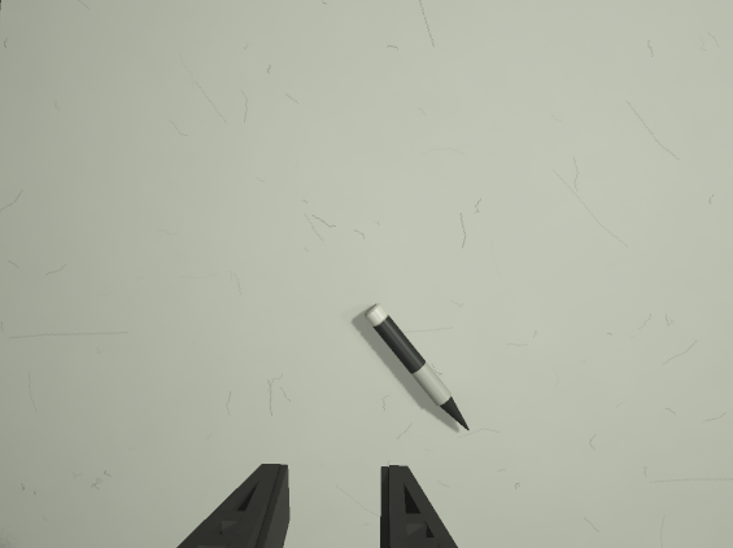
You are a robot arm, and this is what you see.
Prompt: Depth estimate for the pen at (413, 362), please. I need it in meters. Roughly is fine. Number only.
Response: 0.32

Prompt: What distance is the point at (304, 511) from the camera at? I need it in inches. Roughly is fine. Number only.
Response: 14

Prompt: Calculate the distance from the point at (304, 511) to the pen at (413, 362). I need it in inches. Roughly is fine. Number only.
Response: 4

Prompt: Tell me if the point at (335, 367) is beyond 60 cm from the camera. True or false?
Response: False.

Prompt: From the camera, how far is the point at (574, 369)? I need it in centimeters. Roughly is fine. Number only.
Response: 33

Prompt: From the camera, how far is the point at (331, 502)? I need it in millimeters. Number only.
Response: 351

